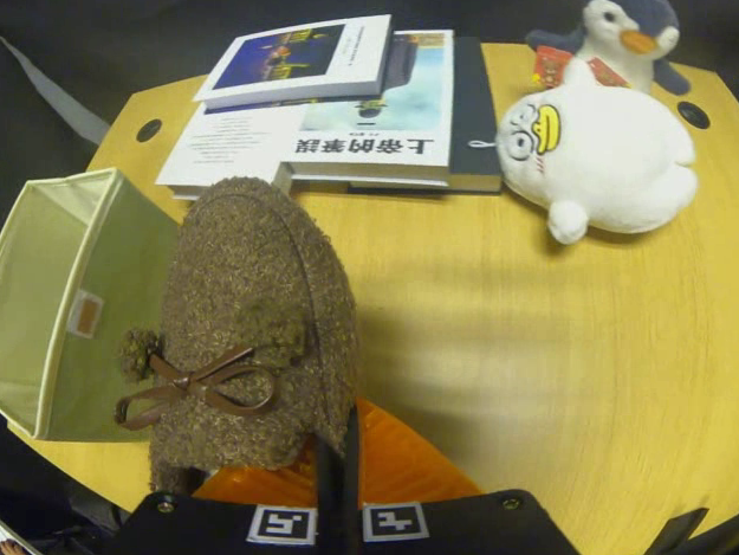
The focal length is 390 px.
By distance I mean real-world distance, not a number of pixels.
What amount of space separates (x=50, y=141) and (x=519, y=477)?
1.205 metres

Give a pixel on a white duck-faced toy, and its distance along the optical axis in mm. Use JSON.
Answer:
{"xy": [601, 159], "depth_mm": 260}

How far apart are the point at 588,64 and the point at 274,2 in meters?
0.505

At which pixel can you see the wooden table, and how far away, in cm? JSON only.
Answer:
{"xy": [636, 378], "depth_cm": 27.9}

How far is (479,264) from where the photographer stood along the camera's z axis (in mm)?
357

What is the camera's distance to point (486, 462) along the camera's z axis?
0.934 feet

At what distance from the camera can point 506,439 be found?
0.289 metres

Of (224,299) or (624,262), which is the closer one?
(224,299)

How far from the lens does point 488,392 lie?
310mm

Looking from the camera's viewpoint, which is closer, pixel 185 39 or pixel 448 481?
pixel 448 481

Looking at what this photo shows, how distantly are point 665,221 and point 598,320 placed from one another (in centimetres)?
12.0

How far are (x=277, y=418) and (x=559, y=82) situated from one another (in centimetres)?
40.8

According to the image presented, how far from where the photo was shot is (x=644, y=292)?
1.001 ft

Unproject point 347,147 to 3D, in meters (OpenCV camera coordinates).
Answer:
(-0.020, -0.141, 0.349)

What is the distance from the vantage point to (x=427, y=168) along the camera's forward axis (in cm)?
32.9

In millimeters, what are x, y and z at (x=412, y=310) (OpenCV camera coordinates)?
(39, 35, 353)

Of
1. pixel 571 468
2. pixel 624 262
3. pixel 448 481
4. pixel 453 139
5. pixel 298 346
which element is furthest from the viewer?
pixel 453 139

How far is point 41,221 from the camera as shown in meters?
0.340

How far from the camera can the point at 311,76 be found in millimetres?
364
